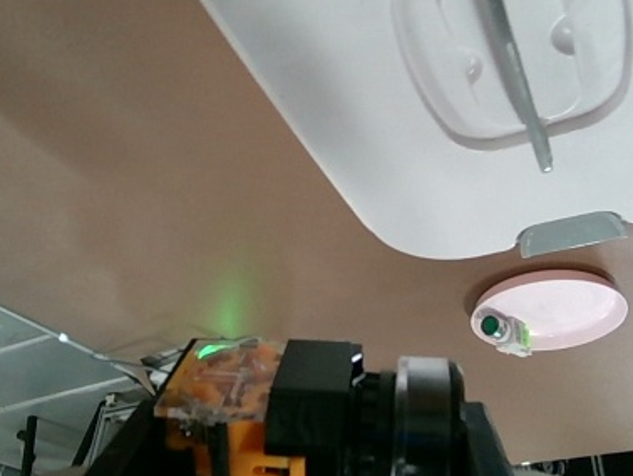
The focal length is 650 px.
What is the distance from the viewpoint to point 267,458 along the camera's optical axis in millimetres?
134

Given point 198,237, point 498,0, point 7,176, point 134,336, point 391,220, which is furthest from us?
point 134,336

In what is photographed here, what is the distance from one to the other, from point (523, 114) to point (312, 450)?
23.2 centimetres

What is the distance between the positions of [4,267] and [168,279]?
190mm

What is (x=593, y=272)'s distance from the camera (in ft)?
2.346

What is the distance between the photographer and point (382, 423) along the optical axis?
13.6 centimetres

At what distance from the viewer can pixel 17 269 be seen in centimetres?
77.7

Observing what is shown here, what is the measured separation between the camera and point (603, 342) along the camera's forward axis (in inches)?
33.80

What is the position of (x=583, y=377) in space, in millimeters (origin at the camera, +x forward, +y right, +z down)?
(964, 402, 210)

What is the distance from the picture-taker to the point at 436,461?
13.1cm

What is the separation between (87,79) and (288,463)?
457 mm

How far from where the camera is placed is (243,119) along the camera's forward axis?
546 millimetres

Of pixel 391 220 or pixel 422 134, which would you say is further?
pixel 391 220

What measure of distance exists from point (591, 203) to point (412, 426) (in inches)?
11.27

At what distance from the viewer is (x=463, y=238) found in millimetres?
409

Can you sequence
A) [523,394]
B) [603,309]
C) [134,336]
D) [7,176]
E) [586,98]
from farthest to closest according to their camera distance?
[523,394]
[134,336]
[603,309]
[7,176]
[586,98]

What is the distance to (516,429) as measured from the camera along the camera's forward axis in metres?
1.162

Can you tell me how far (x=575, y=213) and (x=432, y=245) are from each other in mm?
90

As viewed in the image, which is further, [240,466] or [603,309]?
[603,309]

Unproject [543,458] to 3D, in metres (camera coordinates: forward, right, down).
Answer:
(1.302, 0.458, 0.443)

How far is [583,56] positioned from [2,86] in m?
0.449

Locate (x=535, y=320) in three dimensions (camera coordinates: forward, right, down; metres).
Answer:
(0.802, 0.273, 0.103)

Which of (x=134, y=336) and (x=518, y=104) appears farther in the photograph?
(x=134, y=336)
